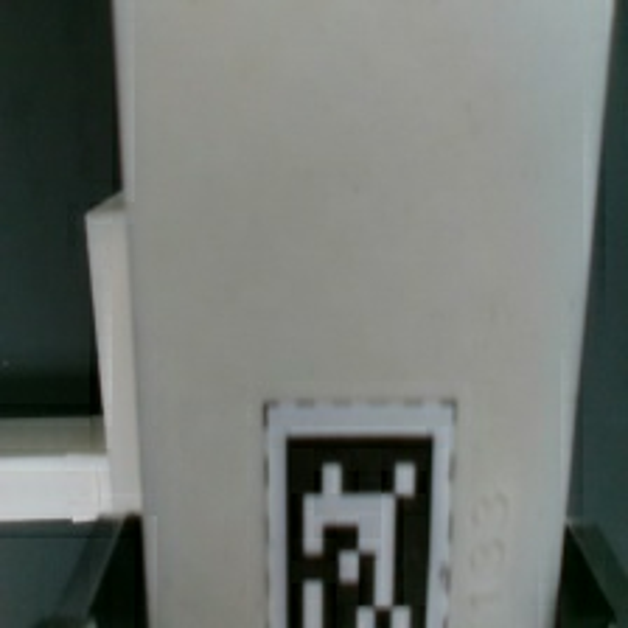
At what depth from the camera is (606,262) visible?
0.251 m

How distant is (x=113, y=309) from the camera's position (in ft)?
0.359

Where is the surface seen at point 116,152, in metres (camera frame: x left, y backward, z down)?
(0.106, -0.234, -0.046)

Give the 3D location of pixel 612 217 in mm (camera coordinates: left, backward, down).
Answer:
(-164, -247, -29)

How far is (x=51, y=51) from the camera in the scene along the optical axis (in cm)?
22.6

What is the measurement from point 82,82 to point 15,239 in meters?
0.061

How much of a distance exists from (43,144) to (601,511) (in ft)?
1.116

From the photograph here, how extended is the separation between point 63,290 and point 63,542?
0.084 metres

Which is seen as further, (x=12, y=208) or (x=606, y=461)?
(x=606, y=461)

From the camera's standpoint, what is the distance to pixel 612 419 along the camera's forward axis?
0.263m

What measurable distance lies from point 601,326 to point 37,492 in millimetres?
309

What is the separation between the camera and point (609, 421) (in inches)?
10.38

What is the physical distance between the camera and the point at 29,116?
0.754 feet

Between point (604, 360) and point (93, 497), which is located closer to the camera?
point (93, 497)

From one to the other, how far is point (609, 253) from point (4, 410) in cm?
34.4

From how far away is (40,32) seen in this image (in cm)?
22.5

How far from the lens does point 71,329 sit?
245 mm

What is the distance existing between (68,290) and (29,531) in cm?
8.5

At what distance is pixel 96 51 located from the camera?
22.7cm

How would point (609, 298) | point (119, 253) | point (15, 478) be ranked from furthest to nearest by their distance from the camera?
1. point (609, 298)
2. point (15, 478)
3. point (119, 253)

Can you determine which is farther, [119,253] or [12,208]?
[12,208]

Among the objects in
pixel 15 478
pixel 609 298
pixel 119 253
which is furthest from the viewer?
pixel 609 298

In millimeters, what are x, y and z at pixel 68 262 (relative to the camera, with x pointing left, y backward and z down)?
(135, -240, -14)
